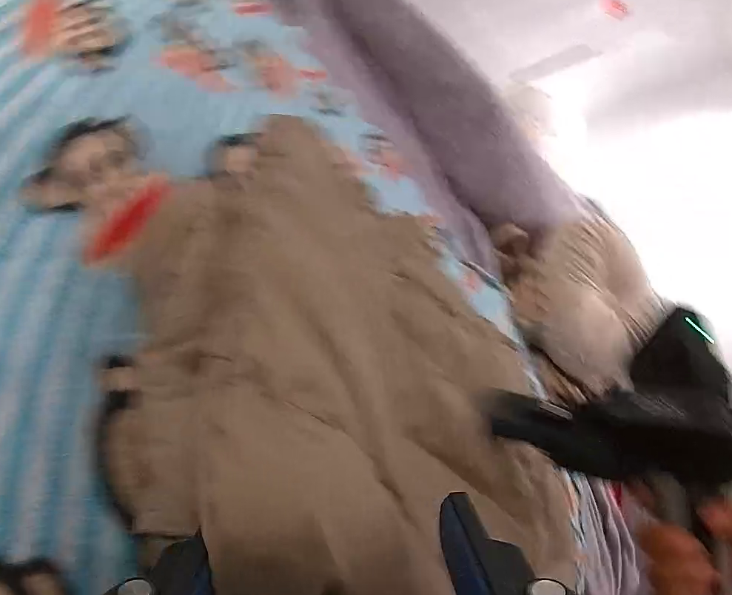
The point at 34,76 is how far from the camera?
A. 0.417 m
B. 0.296 m
C. 0.210 m
D. 0.149 m
D.
The point at 326,120 is how far from the camera?
A. 3.358 m
B. 1.721 m
C. 0.452 m
D. 0.882 m
C.
The point at 40,255 is how far from the camera?
A. 0.258 m
B. 0.134 m
B.
